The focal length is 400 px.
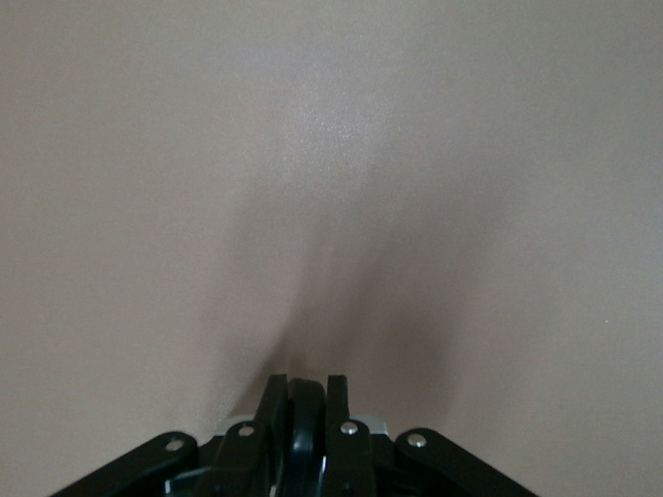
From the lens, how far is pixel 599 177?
191mm

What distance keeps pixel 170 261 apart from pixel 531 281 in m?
0.181

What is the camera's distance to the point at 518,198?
193 millimetres

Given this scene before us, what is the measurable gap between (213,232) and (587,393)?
0.208 meters

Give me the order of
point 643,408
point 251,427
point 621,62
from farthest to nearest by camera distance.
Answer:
point 643,408 > point 621,62 > point 251,427

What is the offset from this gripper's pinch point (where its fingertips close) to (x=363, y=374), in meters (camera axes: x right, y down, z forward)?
(0.026, 0.004, 0.043)

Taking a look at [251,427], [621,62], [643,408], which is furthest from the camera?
[643,408]

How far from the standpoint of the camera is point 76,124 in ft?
0.638

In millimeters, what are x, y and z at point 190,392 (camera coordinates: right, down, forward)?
(-76, 76, 211)

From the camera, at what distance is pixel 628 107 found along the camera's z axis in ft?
0.610

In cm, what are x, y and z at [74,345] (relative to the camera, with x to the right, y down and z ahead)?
(-13.7, 5.0, 21.0)

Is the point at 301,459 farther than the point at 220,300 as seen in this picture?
No

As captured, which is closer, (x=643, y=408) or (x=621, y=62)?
(x=621, y=62)

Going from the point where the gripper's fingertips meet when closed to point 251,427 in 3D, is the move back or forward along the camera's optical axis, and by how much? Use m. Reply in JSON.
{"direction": "back", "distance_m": 0.045}

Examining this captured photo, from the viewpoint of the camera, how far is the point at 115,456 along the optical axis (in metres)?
0.217

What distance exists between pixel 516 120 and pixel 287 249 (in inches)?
4.94

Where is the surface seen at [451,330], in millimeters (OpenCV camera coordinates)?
(59, 41, 203)

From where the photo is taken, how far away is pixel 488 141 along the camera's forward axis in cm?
19.0

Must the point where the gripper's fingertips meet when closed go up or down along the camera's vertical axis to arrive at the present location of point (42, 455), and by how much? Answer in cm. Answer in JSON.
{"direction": "down", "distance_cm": 5.3}

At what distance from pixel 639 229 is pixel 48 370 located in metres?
0.311

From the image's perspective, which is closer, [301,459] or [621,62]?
[301,459]

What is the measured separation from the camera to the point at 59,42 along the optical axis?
190mm

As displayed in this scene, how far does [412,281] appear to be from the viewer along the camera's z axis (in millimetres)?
200

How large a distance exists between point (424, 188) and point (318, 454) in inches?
4.94

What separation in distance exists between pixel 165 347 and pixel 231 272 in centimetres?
5.4

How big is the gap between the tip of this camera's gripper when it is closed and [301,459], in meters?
0.037

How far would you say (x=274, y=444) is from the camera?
0.122 meters
